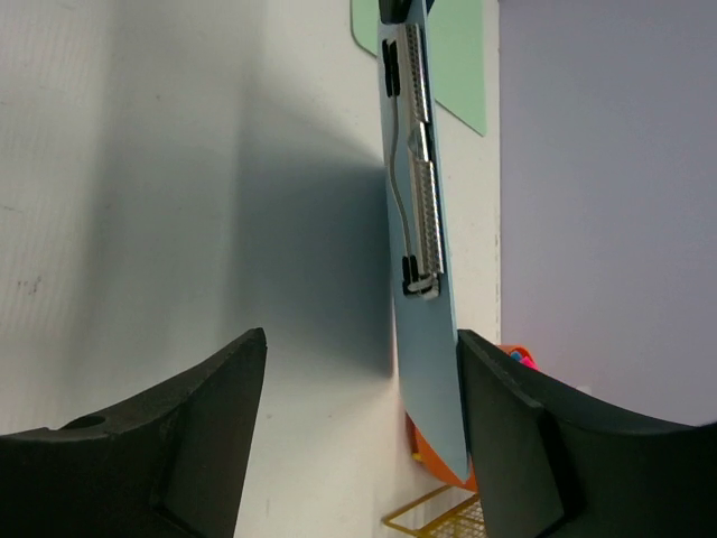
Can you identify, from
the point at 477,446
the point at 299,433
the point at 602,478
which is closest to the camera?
the point at 602,478

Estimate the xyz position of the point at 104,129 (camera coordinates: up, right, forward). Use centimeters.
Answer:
(7.8, -14.2, 23.9)

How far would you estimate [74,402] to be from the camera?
220 millimetres

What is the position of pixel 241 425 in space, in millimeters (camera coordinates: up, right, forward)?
(-42, -33, 120)

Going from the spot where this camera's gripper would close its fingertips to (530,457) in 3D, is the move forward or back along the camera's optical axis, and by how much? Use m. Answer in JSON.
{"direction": "back", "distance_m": 0.066}

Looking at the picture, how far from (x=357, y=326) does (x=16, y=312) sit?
0.826ft

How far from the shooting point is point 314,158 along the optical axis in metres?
0.368

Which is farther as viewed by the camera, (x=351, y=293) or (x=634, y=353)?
(x=634, y=353)

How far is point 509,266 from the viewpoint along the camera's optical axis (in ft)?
2.188

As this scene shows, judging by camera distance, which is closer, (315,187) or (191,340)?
(191,340)

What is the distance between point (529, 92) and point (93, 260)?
671 mm

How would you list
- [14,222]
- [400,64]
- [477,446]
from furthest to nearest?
[14,222], [400,64], [477,446]

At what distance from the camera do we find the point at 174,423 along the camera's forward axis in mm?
78

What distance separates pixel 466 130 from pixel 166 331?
49.4 cm

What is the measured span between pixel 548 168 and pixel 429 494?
479 mm

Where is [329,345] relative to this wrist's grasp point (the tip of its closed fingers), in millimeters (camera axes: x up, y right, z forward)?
(-38, -26, 220)

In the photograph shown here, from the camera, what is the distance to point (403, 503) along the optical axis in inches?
17.09

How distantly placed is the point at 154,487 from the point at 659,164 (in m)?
0.669

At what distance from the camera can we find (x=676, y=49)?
0.573m

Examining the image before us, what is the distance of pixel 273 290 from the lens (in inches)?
12.79

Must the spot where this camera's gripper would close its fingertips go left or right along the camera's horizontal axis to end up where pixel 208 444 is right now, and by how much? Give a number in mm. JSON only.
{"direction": "left", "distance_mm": 32}

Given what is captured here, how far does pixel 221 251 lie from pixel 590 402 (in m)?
0.253

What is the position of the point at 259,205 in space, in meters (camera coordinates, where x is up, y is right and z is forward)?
(0.048, -0.076, 0.320)

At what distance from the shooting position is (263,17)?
0.335 metres

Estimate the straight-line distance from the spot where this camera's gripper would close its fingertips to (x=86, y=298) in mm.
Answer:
162

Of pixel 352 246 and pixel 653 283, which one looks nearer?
pixel 352 246

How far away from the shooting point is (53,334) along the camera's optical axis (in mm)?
214
